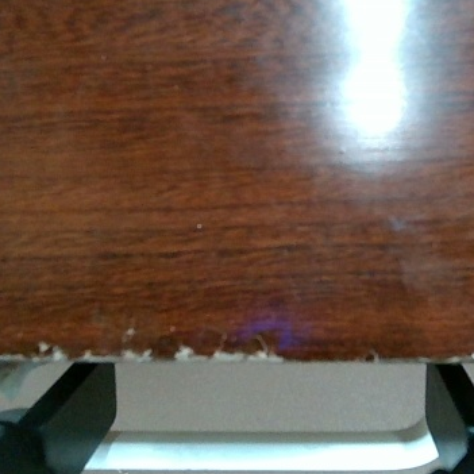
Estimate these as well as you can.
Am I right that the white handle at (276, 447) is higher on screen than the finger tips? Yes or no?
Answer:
no
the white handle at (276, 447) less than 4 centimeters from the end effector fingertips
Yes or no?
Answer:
yes
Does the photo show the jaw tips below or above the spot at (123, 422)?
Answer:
above
